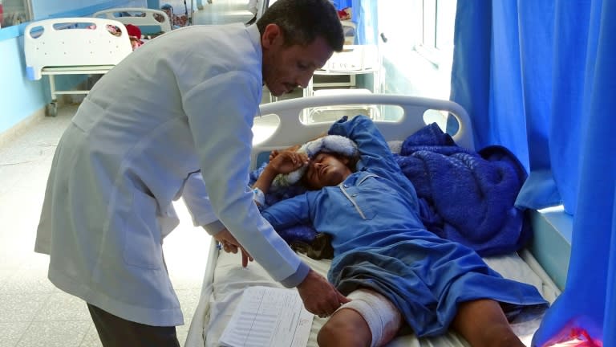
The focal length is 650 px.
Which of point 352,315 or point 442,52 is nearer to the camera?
point 352,315

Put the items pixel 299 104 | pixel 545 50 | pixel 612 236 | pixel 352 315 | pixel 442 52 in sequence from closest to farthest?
pixel 612 236, pixel 352 315, pixel 545 50, pixel 299 104, pixel 442 52

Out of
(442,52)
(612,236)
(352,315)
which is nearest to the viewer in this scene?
(612,236)

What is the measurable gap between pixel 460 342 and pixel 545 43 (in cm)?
89

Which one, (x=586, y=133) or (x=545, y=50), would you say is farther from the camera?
(x=545, y=50)

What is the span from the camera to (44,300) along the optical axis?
2.59 meters

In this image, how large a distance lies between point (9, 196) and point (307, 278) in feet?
9.85

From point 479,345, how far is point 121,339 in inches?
31.5

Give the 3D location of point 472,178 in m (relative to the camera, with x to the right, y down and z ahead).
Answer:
(0.56, 0.02, 2.22)

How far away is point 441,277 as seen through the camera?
1.70 metres

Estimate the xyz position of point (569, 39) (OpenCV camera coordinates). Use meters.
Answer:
(0.64, -0.33, 1.58)

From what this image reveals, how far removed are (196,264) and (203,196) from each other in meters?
1.44

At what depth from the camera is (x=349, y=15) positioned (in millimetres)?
6461

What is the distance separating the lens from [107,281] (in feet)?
4.25

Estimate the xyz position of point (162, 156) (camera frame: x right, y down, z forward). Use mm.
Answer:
(-290, -34, 1293)

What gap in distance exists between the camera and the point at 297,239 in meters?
2.15

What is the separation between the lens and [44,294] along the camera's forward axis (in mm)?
2645

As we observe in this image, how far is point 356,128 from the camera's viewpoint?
2449 mm

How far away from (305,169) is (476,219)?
62 cm

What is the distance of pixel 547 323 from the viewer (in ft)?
4.65

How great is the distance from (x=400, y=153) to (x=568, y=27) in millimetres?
1035

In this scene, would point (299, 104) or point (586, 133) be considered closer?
point (586, 133)

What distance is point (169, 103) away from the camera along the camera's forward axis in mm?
1248
